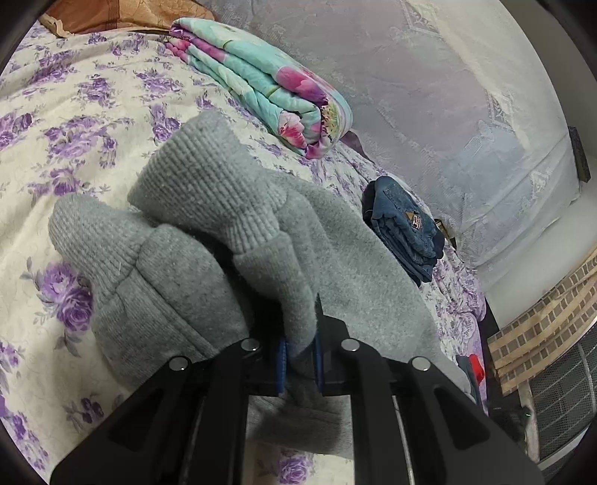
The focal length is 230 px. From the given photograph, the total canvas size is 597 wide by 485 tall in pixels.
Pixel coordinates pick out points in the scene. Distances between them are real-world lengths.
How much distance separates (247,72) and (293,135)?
0.492 feet

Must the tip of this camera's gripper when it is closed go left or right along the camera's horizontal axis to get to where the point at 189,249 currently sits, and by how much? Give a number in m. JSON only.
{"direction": "left", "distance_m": 0.039}

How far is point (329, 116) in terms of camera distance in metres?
0.327

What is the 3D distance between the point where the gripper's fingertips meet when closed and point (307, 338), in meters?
0.047

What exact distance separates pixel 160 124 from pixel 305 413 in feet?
0.788

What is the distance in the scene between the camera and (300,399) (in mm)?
94

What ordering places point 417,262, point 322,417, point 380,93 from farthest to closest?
point 380,93 > point 417,262 > point 322,417

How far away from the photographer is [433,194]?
697mm

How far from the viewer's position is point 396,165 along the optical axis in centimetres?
70.3

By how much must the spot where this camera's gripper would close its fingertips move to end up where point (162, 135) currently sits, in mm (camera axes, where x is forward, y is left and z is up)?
(29, 117, 131)

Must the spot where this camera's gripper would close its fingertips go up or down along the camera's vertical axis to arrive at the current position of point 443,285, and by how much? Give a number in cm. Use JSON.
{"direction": "down", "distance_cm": 10.4}

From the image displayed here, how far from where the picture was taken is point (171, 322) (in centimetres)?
7.3

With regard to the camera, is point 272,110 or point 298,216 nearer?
point 298,216

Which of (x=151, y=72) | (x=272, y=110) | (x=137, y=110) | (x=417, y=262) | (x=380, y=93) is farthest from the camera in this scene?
(x=380, y=93)

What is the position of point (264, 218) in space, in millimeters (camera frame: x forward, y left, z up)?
(80, 11, 9)

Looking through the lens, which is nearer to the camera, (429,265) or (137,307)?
(137,307)

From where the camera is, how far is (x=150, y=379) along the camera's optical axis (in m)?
0.054

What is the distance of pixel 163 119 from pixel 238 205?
16.9 cm

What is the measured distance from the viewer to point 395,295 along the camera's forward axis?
0.489ft

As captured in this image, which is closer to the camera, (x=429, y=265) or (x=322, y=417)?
(x=322, y=417)

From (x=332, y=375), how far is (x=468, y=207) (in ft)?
2.911

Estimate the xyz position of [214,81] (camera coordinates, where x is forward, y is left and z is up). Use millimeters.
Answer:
(304, 142, 283)

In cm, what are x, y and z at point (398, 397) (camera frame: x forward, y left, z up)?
(6.3, -3.7, -5.5)

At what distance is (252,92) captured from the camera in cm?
32.0

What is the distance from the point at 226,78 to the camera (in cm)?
30.7

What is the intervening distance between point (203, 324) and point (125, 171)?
115 millimetres
